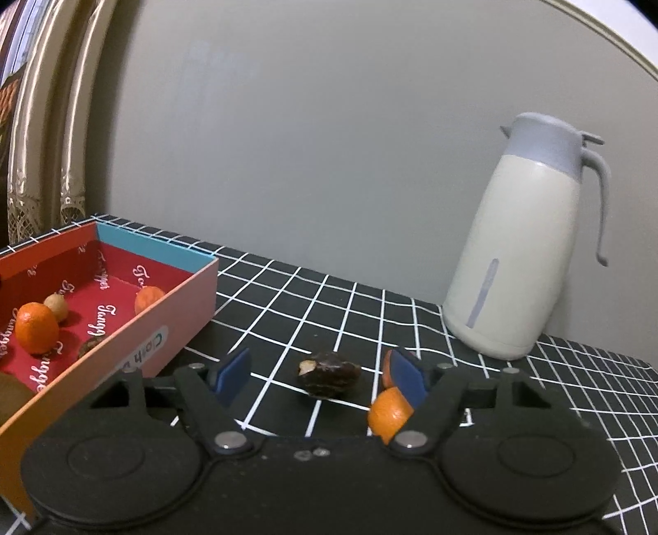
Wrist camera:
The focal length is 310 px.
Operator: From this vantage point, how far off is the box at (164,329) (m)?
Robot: Around 0.181 m.
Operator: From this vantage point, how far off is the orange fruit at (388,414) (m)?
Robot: Around 0.164 m.
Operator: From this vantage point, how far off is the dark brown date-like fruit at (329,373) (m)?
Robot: Around 0.190 m.
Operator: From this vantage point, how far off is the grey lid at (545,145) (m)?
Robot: Around 0.217 m.
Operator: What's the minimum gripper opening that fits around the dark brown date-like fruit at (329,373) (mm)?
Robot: Around 41 mm.
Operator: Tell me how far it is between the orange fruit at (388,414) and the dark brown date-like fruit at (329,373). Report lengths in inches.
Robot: Around 1.9 in.
